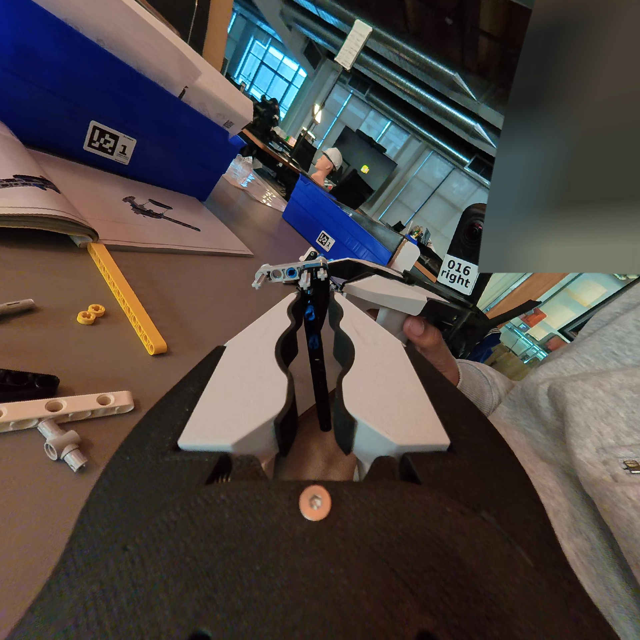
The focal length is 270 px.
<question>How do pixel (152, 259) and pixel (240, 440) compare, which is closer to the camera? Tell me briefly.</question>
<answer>Pixel (240, 440), it seems.</answer>
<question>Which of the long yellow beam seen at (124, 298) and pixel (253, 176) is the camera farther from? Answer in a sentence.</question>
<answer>It would be pixel (253, 176).</answer>
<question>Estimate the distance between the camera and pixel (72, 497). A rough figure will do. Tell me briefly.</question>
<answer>0.10 m, roughly.</answer>
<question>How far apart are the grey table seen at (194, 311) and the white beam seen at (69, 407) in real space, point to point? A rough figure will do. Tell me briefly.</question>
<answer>Around 0.11 m.</answer>
